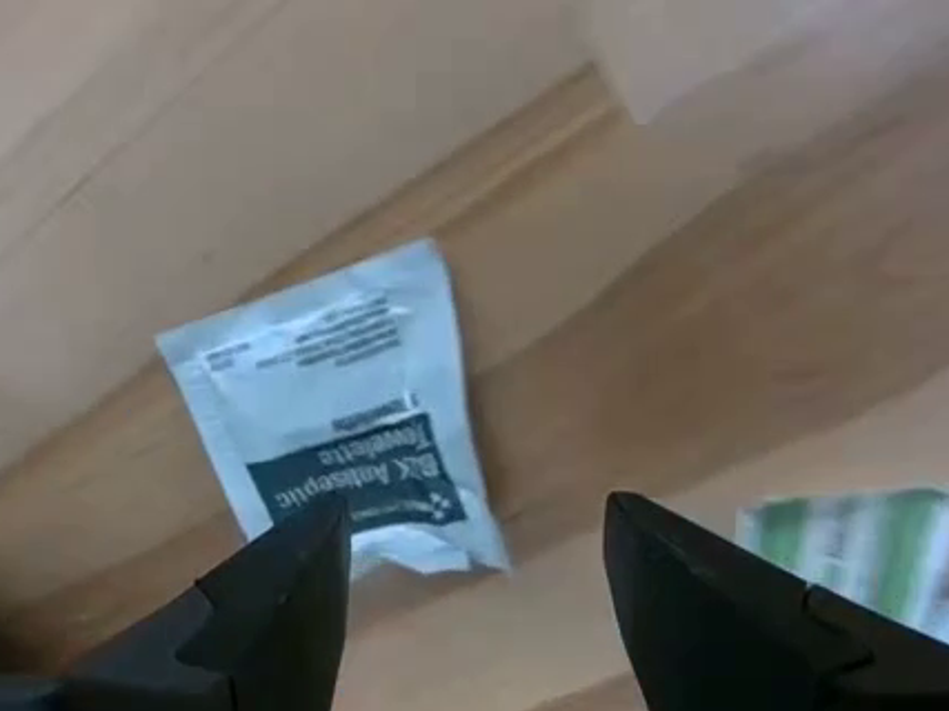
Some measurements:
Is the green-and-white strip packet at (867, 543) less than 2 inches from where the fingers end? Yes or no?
no
